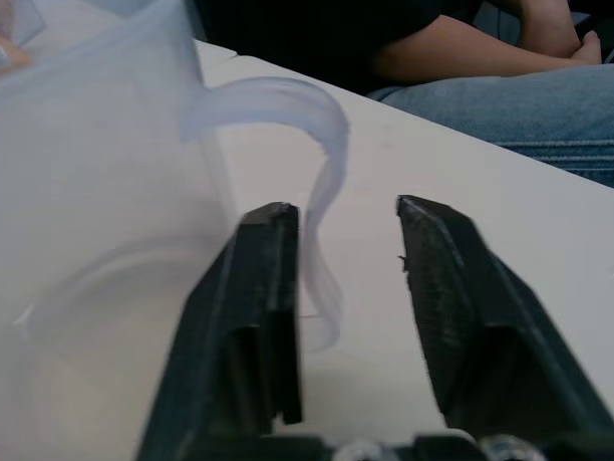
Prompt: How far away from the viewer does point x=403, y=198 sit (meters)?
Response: 0.095 meters

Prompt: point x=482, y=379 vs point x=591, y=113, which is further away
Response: point x=591, y=113

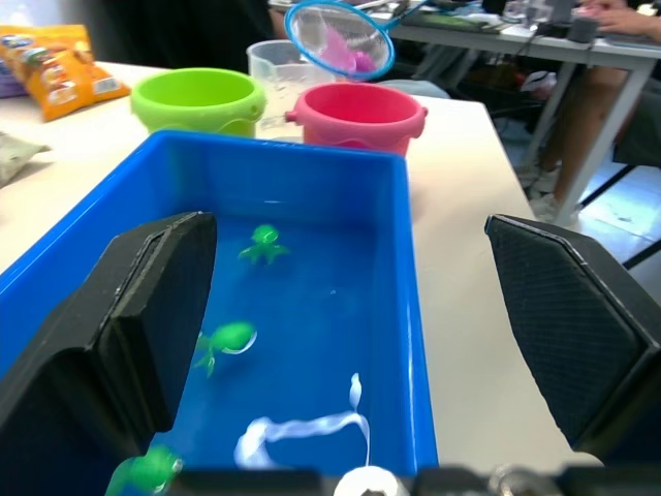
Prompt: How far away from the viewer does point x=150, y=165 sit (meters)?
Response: 0.291 meters

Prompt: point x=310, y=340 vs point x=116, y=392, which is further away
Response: point x=310, y=340

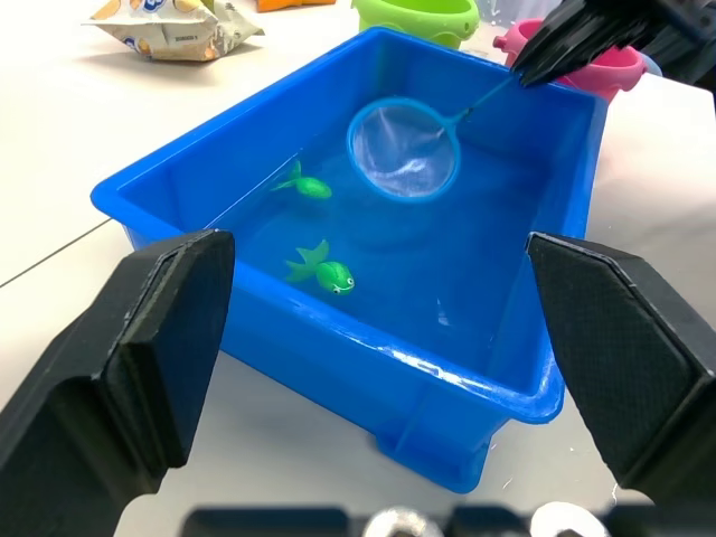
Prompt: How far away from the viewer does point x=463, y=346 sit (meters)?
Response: 0.218 meters

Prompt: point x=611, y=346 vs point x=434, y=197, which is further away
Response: point x=434, y=197

